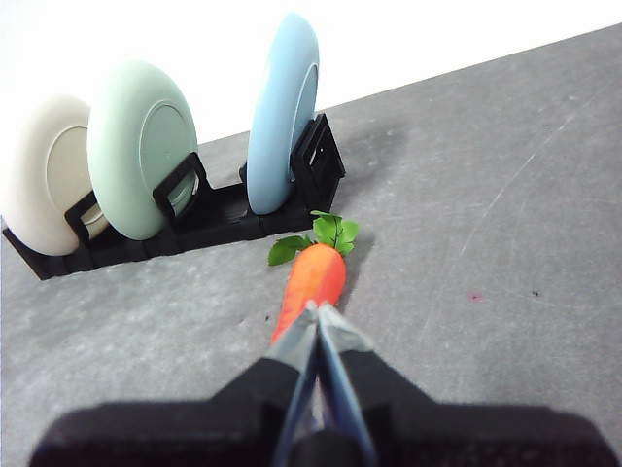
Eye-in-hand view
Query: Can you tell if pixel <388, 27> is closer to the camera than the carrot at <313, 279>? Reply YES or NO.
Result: NO
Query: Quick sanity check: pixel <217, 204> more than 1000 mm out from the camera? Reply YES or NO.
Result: NO
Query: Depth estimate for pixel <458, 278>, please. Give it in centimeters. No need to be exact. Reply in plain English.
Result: The estimated depth of pixel <458, 278> from the camera is 32 cm.
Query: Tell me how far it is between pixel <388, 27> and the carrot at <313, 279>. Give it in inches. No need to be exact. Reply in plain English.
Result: The actual distance between pixel <388, 27> and the carrot at <313, 279> is close to 21 in.
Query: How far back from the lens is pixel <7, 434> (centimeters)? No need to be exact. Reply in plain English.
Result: The depth of pixel <7, 434> is 34 cm.
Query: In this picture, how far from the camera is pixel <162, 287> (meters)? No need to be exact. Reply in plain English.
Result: From the viewpoint of this photo, pixel <162, 287> is 0.45 m away.
